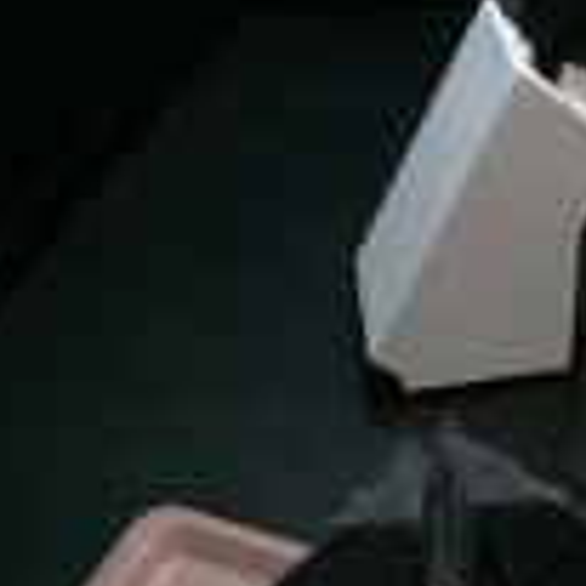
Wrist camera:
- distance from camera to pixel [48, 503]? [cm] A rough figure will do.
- 49 cm
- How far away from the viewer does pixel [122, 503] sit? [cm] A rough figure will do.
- 48 cm
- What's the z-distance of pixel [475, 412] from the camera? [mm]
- 492 mm
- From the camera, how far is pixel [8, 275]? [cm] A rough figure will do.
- 62 cm
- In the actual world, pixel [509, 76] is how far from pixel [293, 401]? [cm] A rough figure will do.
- 19 cm
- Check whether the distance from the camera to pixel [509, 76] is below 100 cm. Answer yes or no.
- yes
